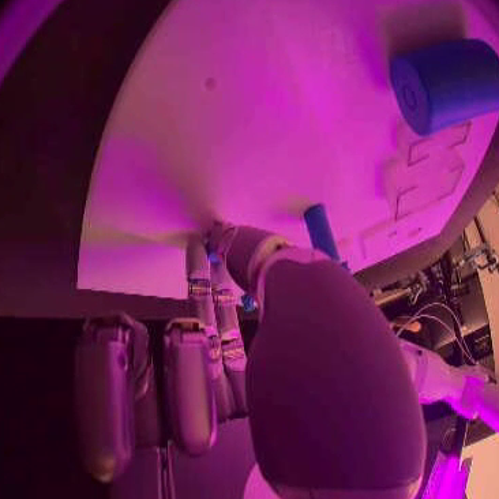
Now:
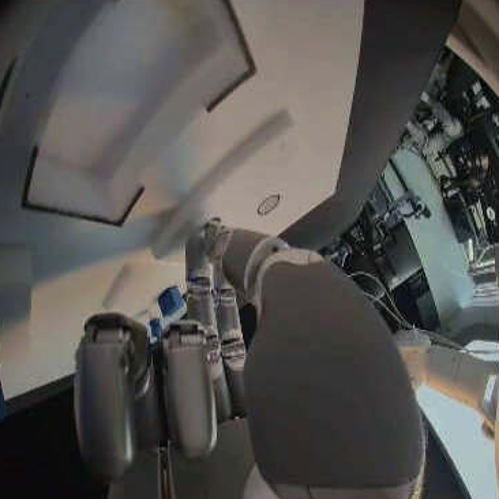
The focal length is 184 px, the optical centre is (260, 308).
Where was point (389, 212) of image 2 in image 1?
[465, 259]
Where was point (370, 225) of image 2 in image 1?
[450, 267]
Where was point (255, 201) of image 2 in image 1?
[411, 228]
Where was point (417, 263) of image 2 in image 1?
[485, 320]
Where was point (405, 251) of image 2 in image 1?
[476, 304]
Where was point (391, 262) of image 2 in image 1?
[463, 312]
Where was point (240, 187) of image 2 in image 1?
[413, 219]
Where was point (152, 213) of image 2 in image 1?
[383, 216]
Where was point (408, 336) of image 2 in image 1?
[470, 370]
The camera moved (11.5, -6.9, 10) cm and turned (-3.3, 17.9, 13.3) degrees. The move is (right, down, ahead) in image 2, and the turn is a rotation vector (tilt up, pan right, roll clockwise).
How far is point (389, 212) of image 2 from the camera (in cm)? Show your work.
Match in image 1: (465, 259)
Lens distortion: too large to triangulate
Estimated depth: about 111.4 cm
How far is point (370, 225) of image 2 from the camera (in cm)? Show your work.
Match in image 1: (450, 267)
Lens distortion: too large to triangulate
Estimated depth: about 52.6 cm
